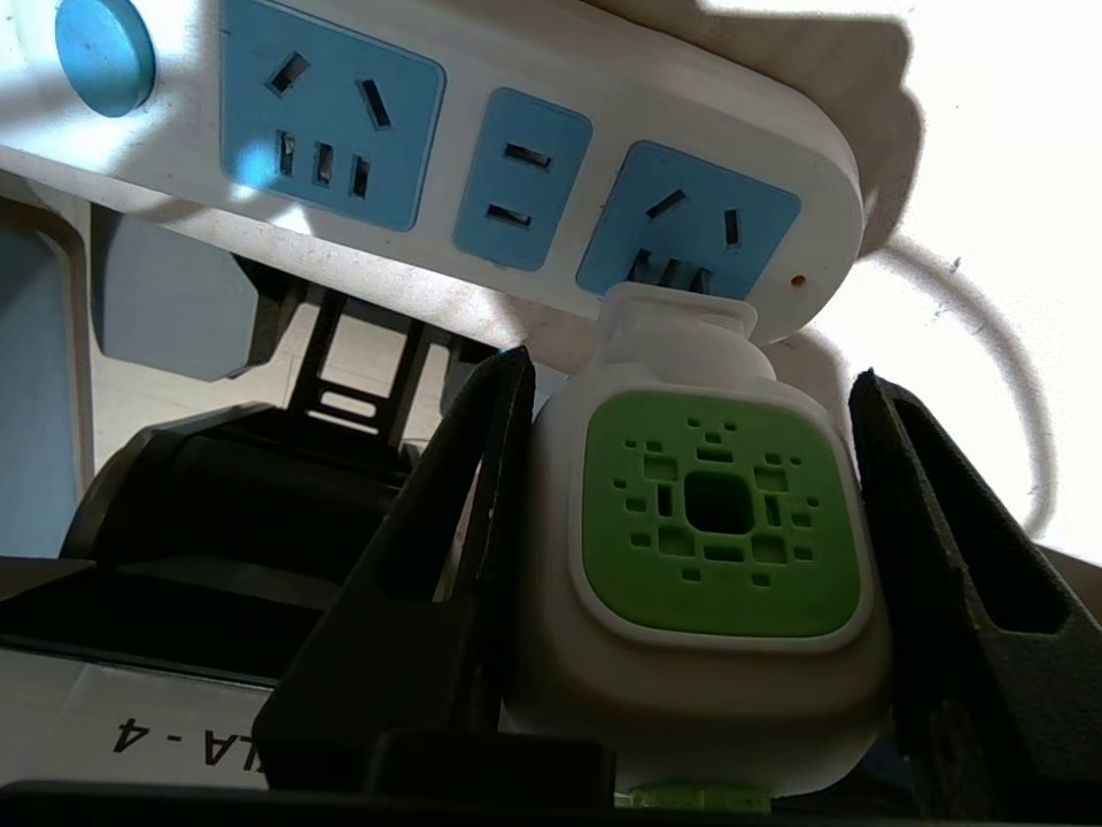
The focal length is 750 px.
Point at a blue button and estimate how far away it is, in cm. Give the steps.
Position in the image: (105, 39)
Opposite edges: (59, 59), (156, 59)
Size in the image = 156 - 59 = 97 px
Physical size ≈ 1.6 cm
Depth = focal length · physical size / size in the image = 750 · 1.6 / 97 = 12.4 cm
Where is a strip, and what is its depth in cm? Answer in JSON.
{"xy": [465, 103], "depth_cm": 13.5}
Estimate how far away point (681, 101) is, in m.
0.136
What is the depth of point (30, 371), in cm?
102.5
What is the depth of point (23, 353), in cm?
100.7
